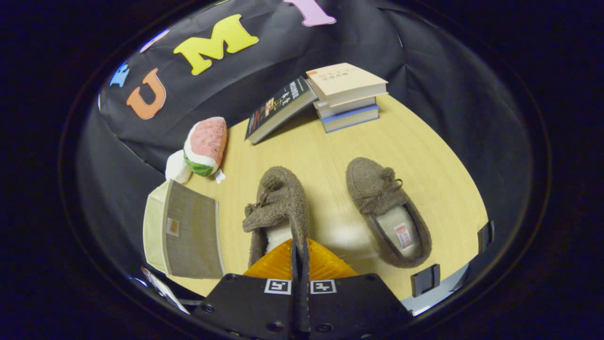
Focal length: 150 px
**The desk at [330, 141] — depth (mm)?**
383 mm

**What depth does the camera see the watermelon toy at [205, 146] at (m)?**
0.41 m

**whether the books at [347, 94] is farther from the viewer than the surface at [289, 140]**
no

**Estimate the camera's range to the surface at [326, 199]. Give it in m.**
0.30 m

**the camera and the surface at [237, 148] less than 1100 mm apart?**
yes

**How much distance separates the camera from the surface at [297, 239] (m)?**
0.13 m

